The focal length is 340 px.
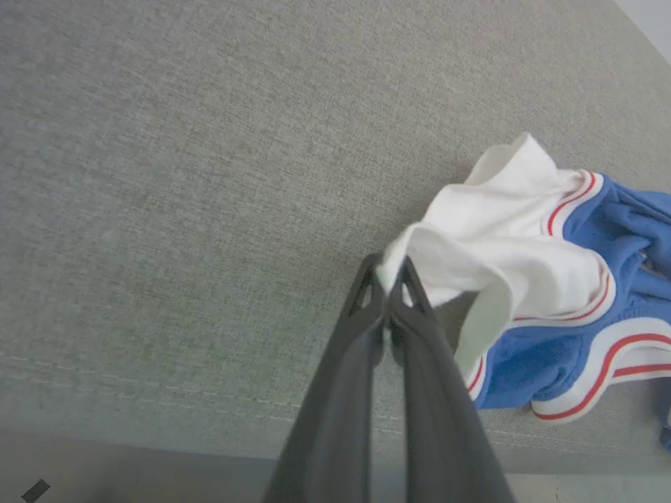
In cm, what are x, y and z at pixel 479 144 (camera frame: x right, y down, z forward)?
(7.7, -5.7, 17.2)

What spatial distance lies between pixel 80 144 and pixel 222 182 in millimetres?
44

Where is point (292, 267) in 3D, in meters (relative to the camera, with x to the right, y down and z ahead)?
(-0.017, 0.006, 0.138)

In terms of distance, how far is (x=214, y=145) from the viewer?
0.129 meters

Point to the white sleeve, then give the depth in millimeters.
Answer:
(486, 230), 127 millimeters

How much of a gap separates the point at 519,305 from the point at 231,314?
0.109 metres

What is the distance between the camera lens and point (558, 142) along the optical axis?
0.196 metres

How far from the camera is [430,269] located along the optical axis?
4.16 inches

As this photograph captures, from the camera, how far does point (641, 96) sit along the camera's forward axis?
0.260m

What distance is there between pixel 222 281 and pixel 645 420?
12.04 inches

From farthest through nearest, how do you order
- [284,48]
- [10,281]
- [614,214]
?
[614,214] > [284,48] > [10,281]

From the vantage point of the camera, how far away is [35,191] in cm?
11.2

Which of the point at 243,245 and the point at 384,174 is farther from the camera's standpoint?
the point at 384,174

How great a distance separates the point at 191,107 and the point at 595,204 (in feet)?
0.613

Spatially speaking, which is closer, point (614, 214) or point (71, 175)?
point (71, 175)

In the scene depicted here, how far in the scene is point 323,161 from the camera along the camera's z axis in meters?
0.143

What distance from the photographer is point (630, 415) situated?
8.43 inches

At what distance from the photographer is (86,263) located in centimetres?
11.6
